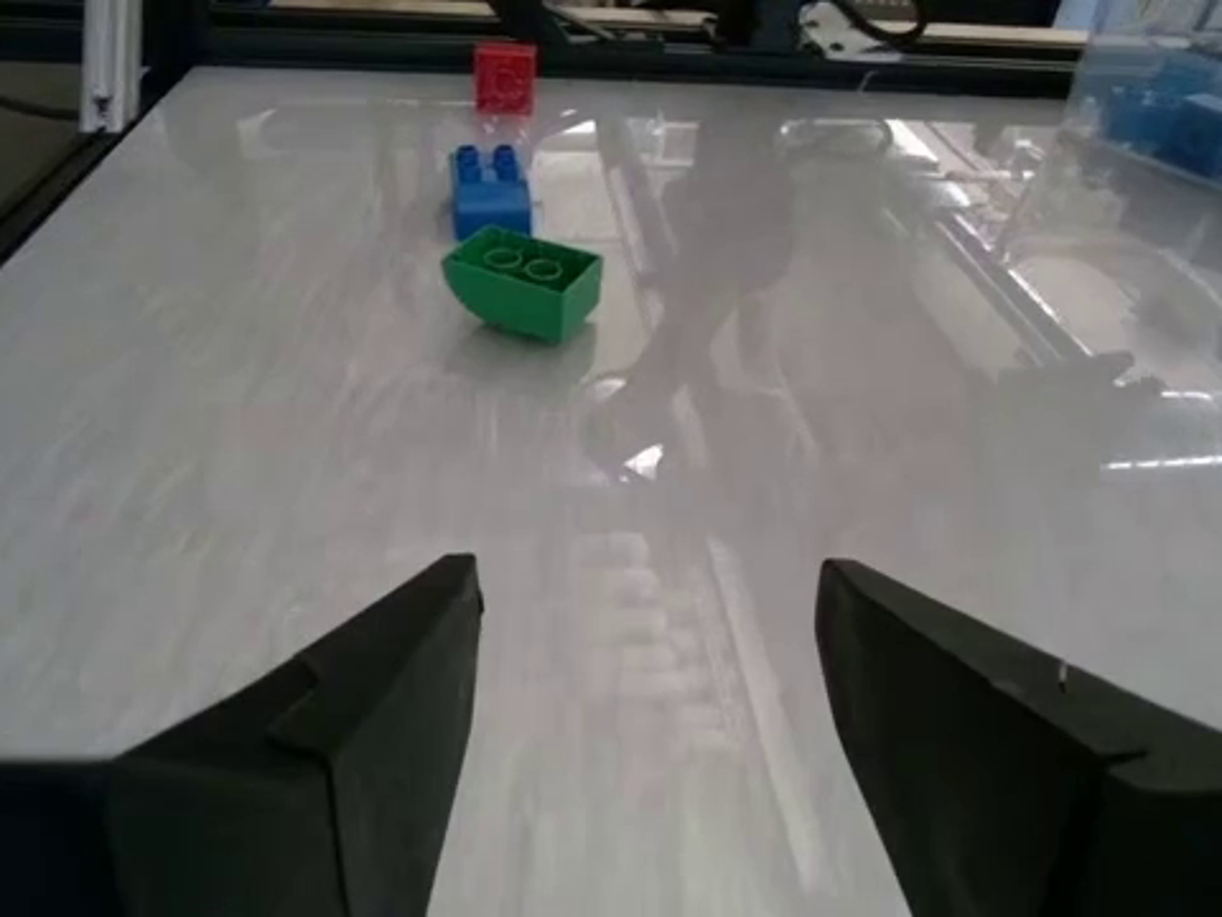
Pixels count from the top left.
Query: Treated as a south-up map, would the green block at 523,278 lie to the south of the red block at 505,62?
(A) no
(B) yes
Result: A
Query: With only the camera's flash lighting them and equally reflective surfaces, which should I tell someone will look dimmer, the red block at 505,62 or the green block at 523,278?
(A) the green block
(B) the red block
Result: B
